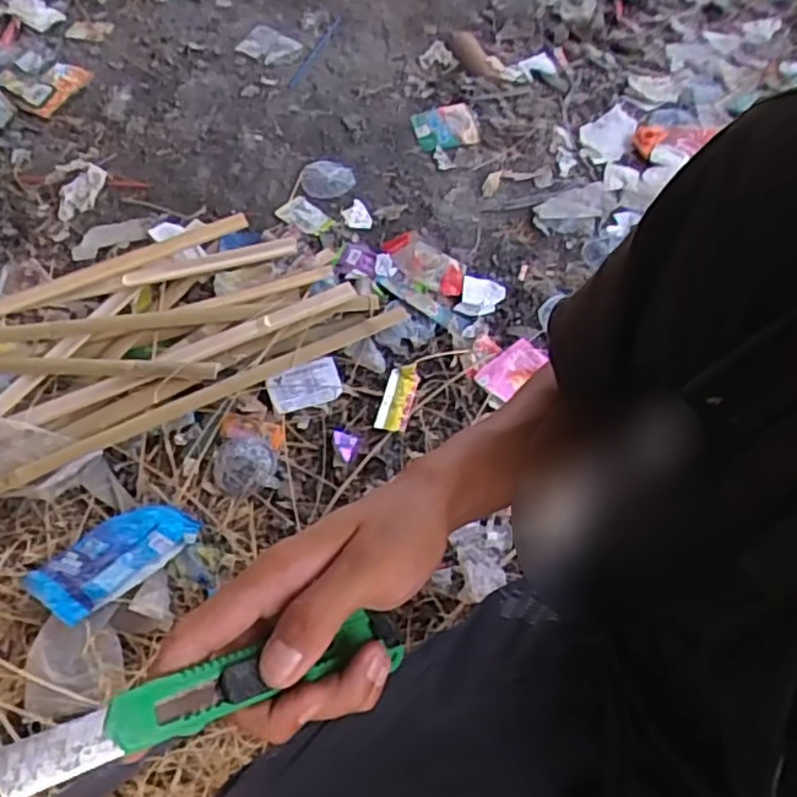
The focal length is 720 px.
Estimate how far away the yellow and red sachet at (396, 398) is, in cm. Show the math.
Opposite edges: (412, 363), (389, 432)
Actual size ≈ 10.8 cm
Apparent size = √((412 − 389)² + (432 − 363)²) = 73 px
Distance from the camera = focal length × actual size / apparent size = 720 × 10.8 / 73 = 106.5 cm
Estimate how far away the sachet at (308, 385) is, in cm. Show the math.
Opposite edges: (269, 399), (339, 376)
Actual size ≈ 11.1 cm
Apparent size = √((339 − 269)² + (399 − 376)²) = 74 px
Distance from the camera = focal length × actual size / apparent size = 720 × 11.1 / 74 = 108.0 cm
